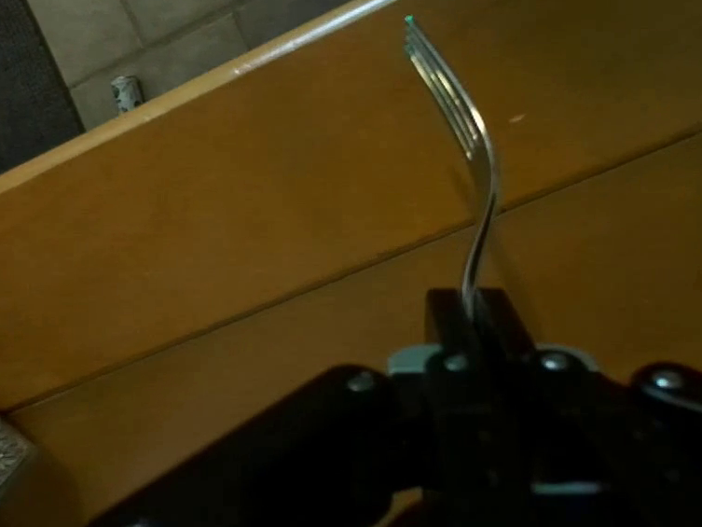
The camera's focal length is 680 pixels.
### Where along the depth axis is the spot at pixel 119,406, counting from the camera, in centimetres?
28.6

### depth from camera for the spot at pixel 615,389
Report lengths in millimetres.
123

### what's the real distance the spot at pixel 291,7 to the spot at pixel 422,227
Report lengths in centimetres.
94.5

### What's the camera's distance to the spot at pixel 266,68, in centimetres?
23.9

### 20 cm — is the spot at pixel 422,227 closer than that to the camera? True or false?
false

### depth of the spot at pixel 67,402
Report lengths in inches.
11.3

